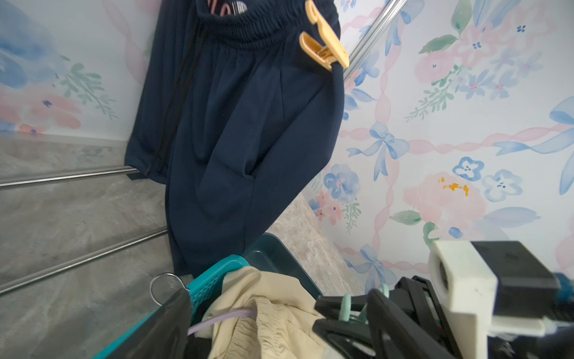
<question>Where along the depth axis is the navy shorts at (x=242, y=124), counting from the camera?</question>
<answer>24.7 centimetres from the camera.</answer>
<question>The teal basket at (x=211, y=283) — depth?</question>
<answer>About 34.9 centimetres.</answer>
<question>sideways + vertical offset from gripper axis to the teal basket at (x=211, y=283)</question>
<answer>It's 12.4 centimetres left and 21.5 centimetres down in the gripper's frame.</answer>
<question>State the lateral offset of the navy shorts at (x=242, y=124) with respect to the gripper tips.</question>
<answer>5.0 centimetres left or so.</answer>
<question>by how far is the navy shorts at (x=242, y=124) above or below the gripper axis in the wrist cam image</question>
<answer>I'd say 3.6 centimetres up.</answer>
